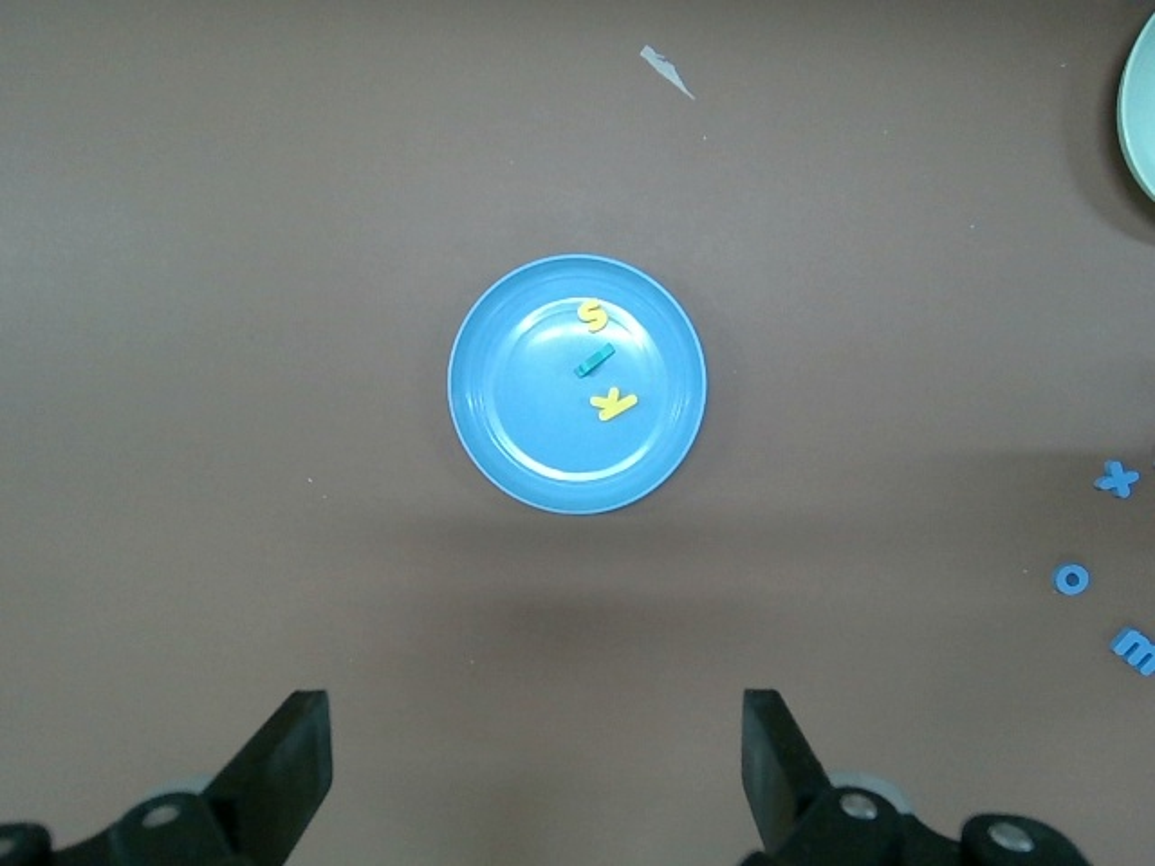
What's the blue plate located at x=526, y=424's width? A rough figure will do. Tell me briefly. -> Looks like 0.20 m.
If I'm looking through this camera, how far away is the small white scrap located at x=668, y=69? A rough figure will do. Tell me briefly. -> Somewhere near 0.53 m.
